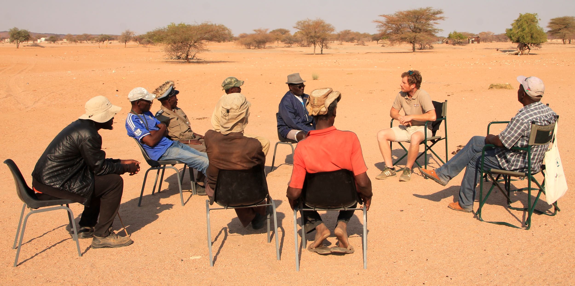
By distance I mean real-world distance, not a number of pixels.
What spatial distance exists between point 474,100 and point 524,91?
30.1ft

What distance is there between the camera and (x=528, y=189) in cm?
438

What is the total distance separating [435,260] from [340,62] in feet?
87.9

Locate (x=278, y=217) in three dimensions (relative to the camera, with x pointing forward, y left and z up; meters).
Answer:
(5.20, 0.10, -0.90)

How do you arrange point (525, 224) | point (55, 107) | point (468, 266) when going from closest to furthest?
1. point (468, 266)
2. point (525, 224)
3. point (55, 107)

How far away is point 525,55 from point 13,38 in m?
62.4

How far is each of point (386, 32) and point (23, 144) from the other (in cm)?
4548

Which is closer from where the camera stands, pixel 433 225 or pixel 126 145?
pixel 433 225

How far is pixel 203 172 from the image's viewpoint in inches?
230

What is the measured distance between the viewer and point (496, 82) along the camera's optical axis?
17.4 metres

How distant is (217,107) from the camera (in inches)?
192

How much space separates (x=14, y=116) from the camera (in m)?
12.0

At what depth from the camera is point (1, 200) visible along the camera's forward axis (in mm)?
5855

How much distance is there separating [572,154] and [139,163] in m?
6.81

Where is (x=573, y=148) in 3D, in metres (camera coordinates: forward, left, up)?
(7.50, -5.02, -0.09)

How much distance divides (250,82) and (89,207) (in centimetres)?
1382

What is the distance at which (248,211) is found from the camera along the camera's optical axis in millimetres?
4602

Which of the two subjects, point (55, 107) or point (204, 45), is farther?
point (204, 45)

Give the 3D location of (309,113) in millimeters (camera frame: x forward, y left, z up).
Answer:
(3580, -184, 251)

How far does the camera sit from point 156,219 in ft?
17.1

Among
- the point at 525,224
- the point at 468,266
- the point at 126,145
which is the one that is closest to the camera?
the point at 468,266

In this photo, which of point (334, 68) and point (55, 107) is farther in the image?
point (334, 68)

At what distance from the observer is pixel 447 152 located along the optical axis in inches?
274
